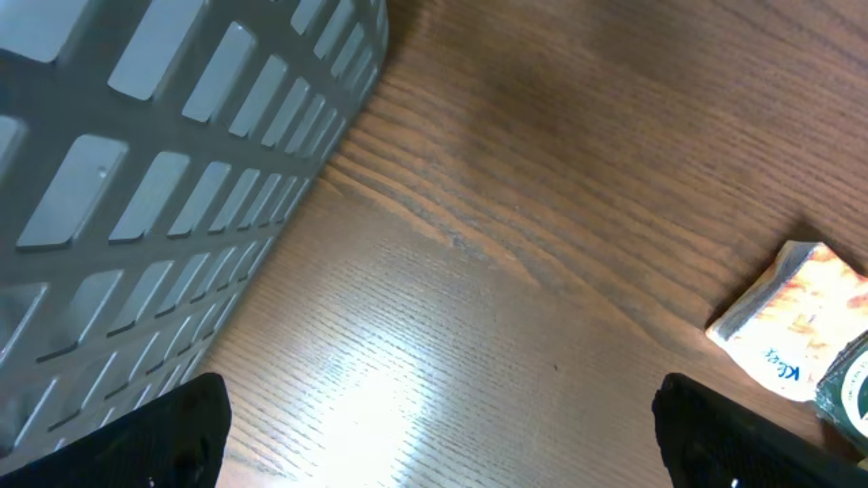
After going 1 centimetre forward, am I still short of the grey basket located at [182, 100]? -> Yes.
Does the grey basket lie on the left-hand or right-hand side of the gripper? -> Left.
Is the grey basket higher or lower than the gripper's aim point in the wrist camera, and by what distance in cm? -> Target offset 5.7 centimetres up.
